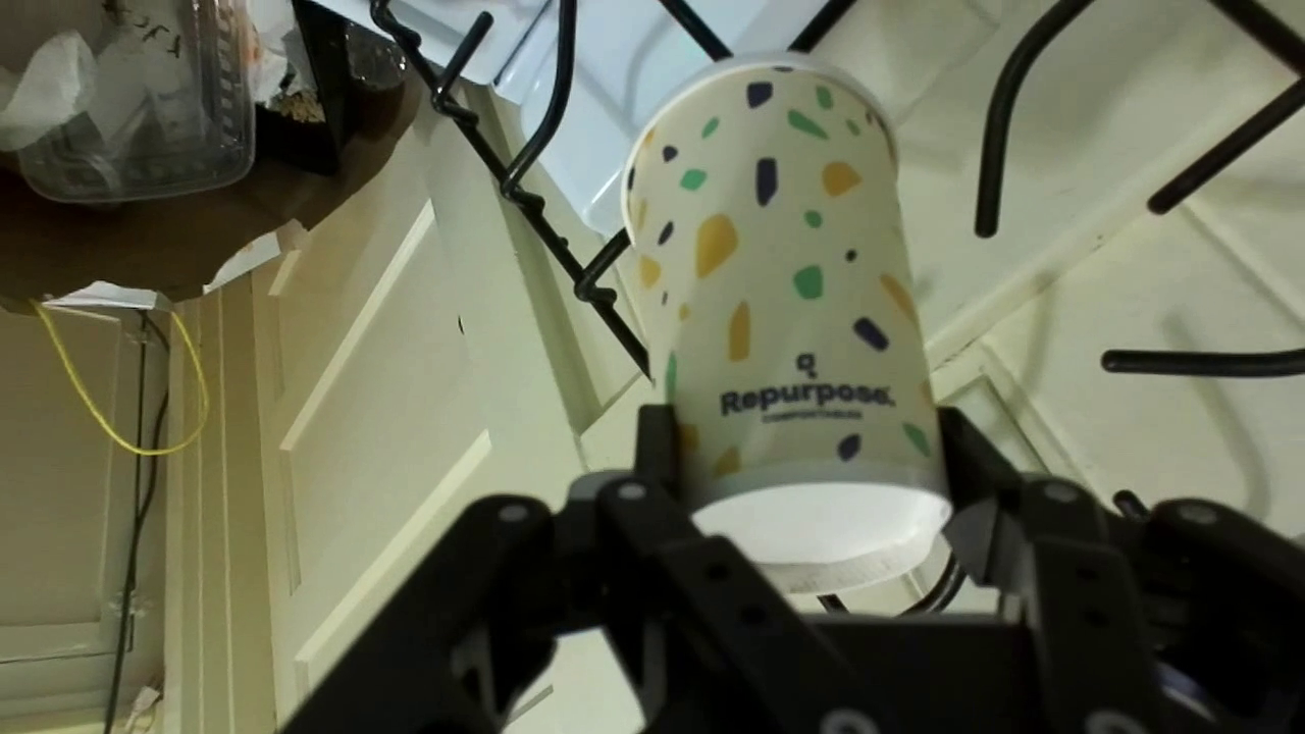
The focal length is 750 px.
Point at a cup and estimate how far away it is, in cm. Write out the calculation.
Location: (759, 192)
Endpoints: (739, 58), (822, 592)
Apparent span = sqrt((822 - 739)**2 + (592 - 58)**2) = 540 px
True span ~ 12.7 cm
Distance = focal length * true span / apparent span = 750 * 12.7 / 540 = 17.6 cm
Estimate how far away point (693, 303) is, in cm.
16.2
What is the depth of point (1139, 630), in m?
0.09
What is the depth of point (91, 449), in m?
1.38
